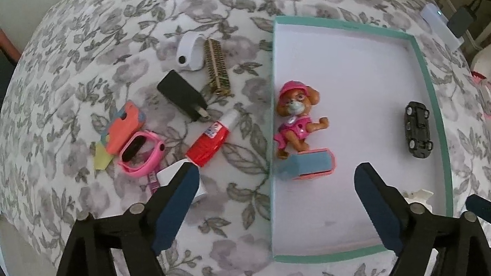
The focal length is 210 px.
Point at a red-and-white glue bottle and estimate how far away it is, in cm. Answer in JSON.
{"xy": [212, 138], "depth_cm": 21.4}
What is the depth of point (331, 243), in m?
0.191
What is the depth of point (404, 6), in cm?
36.3
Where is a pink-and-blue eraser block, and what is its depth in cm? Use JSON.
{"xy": [310, 162], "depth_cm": 15.8}
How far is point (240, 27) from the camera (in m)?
0.303
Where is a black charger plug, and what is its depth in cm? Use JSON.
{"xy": [182, 94], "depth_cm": 21.4}
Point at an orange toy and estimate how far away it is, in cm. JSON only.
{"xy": [125, 125], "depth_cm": 21.1}
